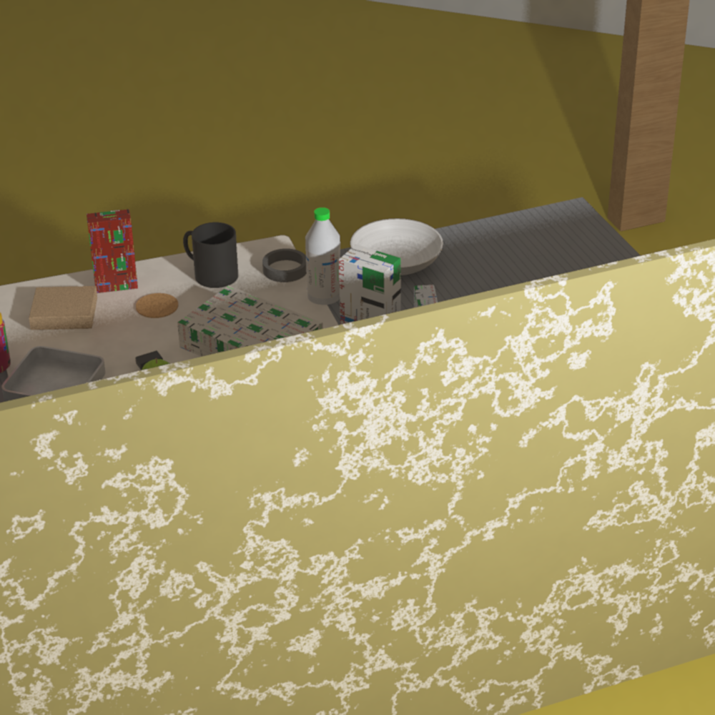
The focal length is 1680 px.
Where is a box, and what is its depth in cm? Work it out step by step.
Location: (368, 284)
Endpoints: (339, 284), (400, 284)
Size in pixels = 400 - 339 = 61 px
Physical size ≈ 11.7 cm
Distance = focal length * physical size / size in pixels = 1680 * 11.7 / 61 = 322.2 cm
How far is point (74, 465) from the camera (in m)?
2.59
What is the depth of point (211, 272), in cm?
339.2
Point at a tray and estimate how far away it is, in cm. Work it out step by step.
Location: (51, 372)
Endpoints: (8, 377), (99, 356)
Size in pixels = sqrt((99 - 8)^2 + (377 - 356)^2) = 93 px
Physical size ≈ 17.4 cm
Distance = focal length * physical size / size in pixels = 1680 * 17.4 / 93 = 314.3 cm
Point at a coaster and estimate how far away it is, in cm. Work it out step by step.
Location: (156, 305)
Endpoints: (136, 305), (178, 305)
Size in pixels = 178 - 136 = 42 px
Physical size ≈ 8.5 cm
Distance = focal length * physical size / size in pixels = 1680 * 8.5 / 42 = 340.0 cm
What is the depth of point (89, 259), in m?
4.73
